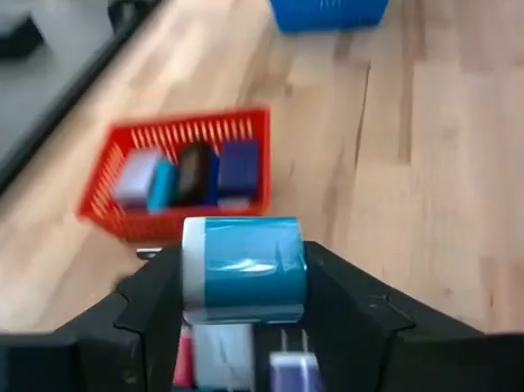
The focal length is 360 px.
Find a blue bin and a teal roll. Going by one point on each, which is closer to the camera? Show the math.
Blue bin: at (310, 9), depth ≈ 44.9 cm
Teal roll: at (242, 251), depth ≈ 9.9 cm
Comparison: 9.9 < 44.9
Answer: teal roll
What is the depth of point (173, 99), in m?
0.45
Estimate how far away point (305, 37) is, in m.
0.47
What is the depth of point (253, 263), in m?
0.10
